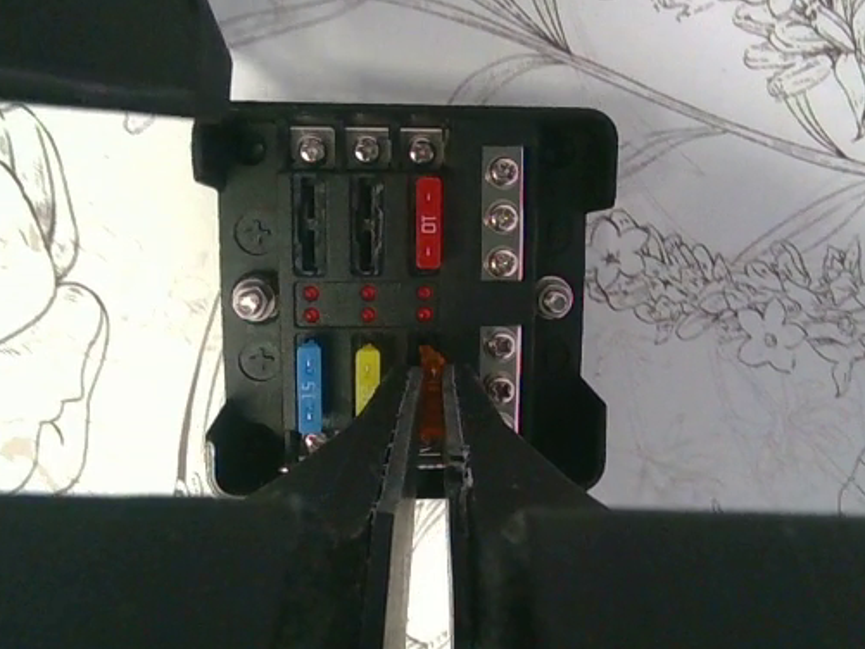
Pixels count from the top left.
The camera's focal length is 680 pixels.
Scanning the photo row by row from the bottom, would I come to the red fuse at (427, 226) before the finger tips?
no
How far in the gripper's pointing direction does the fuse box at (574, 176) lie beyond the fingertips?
0.040 m
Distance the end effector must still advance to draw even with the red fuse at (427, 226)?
0.024 m
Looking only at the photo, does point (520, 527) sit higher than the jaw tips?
no
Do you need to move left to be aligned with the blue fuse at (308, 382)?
yes
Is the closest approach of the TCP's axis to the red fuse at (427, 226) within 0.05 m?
yes
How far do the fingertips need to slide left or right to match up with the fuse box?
0.037 m right
